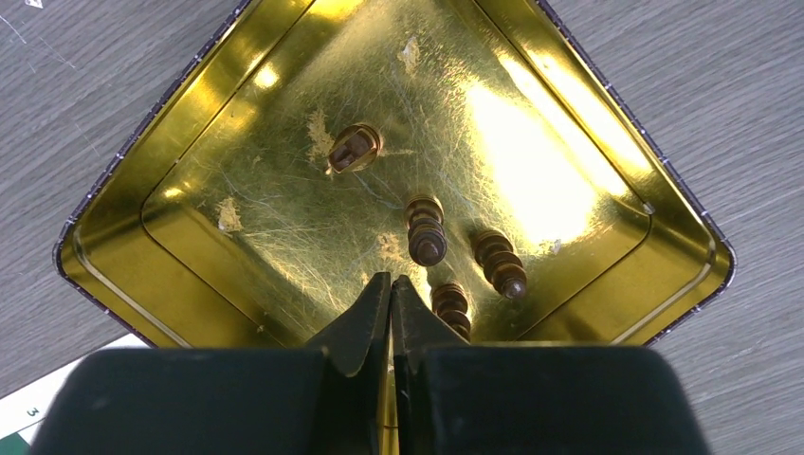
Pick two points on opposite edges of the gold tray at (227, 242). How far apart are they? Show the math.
Real size: about 17.6 cm
Edge pixels: (104, 174), (672, 169)
Size in the image = sqrt((672 - 104)^2 + (174 - 169)^2) = 568 px
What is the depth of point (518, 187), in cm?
17.8
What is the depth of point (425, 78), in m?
0.165
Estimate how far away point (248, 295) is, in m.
0.197
